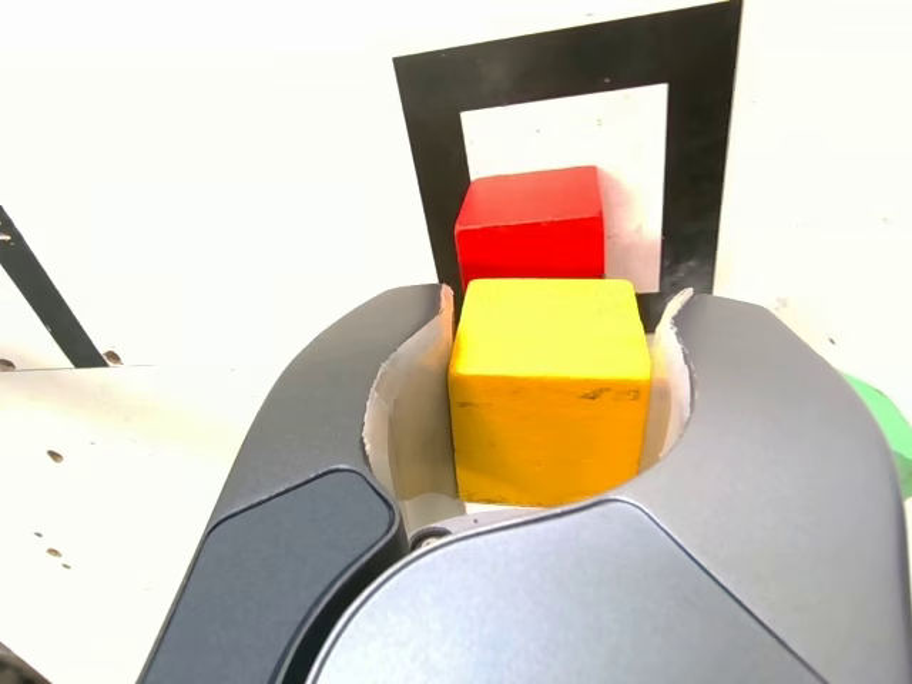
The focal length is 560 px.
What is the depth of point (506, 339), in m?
0.12
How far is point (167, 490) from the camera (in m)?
0.32
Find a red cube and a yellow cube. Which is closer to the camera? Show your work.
Red cube: at (523, 224), depth ≈ 14.9 cm
Yellow cube: at (549, 364), depth ≈ 10.9 cm
Comparison: 10.9 < 14.9
Closer: yellow cube
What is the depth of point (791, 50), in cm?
15.1
